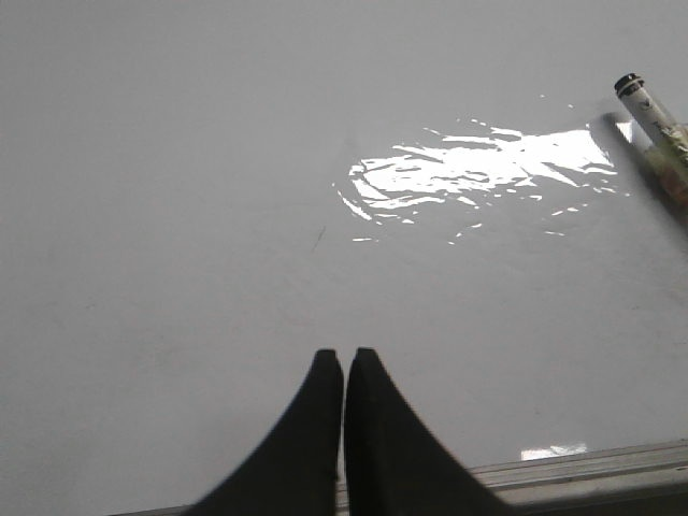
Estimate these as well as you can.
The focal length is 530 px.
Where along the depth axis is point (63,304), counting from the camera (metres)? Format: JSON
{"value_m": 0.285}
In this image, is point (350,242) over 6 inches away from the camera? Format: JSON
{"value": true}
